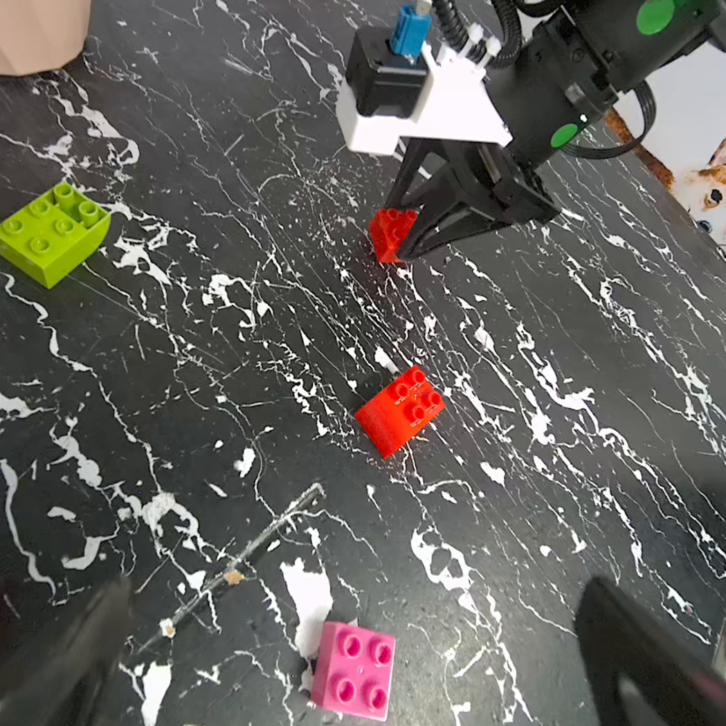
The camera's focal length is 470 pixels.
What gripper opening do I need for the pink brick at (355, 664)? No need to be exact.
=> 4 centimetres
depth from camera for the pink brick at (355, 664)
No need to be exact.
=> 21 centimetres
So how far away from us is the lime green brick at (50, 237) in this picture? No need to be exact.
=> 25 centimetres
